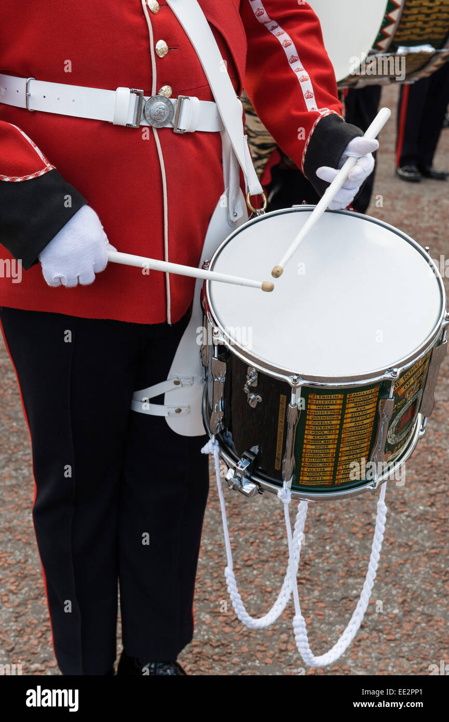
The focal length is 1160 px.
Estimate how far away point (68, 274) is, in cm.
167.8
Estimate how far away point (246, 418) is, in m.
1.831
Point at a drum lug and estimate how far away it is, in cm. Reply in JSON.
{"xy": [218, 394], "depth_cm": 184.2}
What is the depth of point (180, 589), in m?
2.180
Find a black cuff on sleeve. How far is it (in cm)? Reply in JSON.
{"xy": [328, 147], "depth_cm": 190.5}
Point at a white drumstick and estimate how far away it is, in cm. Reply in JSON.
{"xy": [330, 192], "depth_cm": 184.5}
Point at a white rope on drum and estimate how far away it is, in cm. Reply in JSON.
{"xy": [292, 575], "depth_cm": 193.0}
